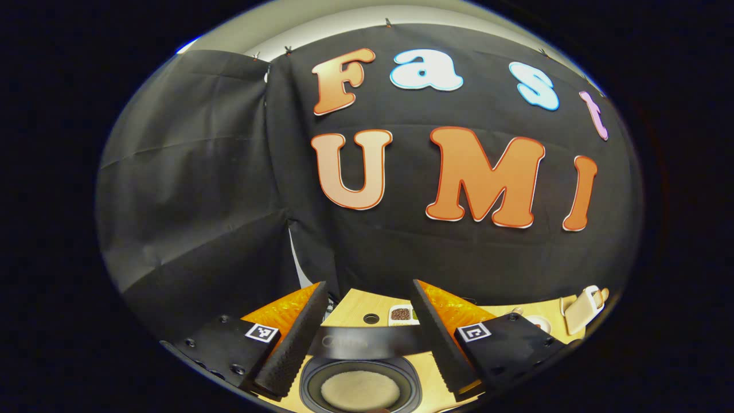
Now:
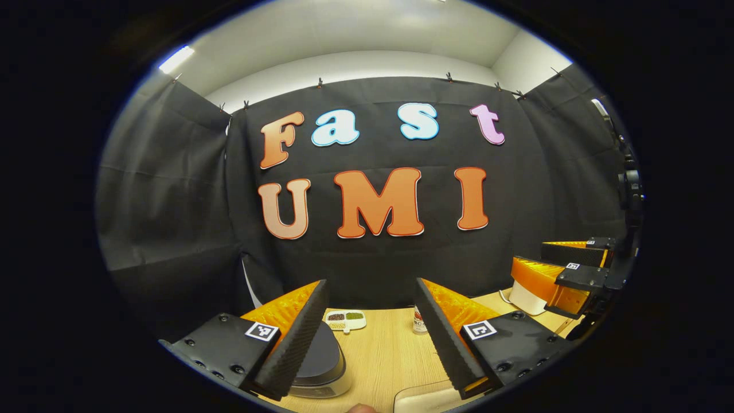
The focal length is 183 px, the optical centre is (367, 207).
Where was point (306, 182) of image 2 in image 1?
[385, 135]
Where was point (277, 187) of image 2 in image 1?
[340, 139]
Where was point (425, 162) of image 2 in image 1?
[547, 137]
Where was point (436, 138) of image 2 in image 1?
[557, 112]
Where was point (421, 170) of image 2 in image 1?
[545, 147]
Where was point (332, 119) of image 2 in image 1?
[419, 59]
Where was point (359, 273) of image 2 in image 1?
[441, 263]
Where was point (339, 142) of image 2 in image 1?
[435, 87]
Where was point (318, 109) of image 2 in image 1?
[394, 47]
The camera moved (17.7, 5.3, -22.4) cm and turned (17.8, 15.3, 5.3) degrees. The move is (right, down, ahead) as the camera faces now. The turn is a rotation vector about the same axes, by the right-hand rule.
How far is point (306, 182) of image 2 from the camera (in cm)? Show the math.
In image 1: (385, 135)
Lens distortion: too large to triangulate
Depth by eye ≈ 82.7 cm
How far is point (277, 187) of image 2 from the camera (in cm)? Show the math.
In image 1: (340, 139)
Lens distortion: too large to triangulate
Depth by eye ≈ 86.3 cm
